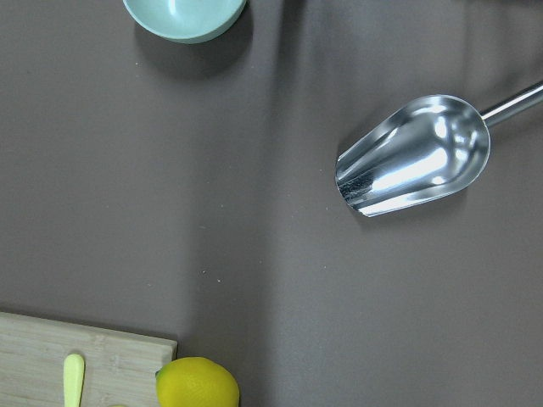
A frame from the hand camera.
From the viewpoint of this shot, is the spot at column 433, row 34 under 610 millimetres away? yes
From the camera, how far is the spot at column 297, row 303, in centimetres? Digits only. 42.7
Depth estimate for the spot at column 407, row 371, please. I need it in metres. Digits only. 0.416
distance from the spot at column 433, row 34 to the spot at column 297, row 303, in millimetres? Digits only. 321
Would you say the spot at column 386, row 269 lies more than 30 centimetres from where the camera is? yes
